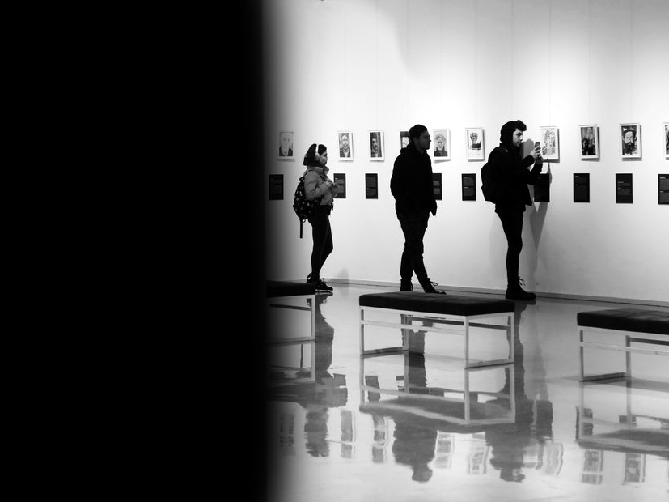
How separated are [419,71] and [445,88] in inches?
22.9

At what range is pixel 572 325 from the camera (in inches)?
451

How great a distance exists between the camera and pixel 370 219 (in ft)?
55.2

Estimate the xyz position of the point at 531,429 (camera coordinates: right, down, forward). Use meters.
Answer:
(1.16, 1.05, 6.23)

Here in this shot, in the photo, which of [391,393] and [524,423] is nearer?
[524,423]

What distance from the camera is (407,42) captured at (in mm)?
16177

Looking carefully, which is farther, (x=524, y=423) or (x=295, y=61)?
(x=524, y=423)

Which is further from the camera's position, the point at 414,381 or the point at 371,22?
the point at 371,22

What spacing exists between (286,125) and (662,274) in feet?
42.3

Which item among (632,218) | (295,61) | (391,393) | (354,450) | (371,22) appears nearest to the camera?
(295,61)

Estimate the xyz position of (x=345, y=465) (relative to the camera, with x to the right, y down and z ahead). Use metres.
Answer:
(0.06, 1.07, 5.30)

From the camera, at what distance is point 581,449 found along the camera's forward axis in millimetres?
5693

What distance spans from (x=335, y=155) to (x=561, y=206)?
169 inches

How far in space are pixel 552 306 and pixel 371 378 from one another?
568cm

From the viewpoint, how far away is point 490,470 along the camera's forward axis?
520 centimetres

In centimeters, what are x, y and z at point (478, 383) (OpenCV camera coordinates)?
(108, 100, 800)

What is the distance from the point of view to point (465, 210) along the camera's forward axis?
609 inches

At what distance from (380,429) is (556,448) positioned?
1.08 m

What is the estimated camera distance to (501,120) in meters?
15.0

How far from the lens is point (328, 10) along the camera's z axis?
675 inches

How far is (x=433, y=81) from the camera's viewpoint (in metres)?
15.8

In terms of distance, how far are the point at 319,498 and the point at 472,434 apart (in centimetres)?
175

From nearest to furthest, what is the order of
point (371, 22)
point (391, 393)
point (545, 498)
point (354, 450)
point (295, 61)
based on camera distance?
point (295, 61) < point (545, 498) < point (354, 450) < point (391, 393) < point (371, 22)
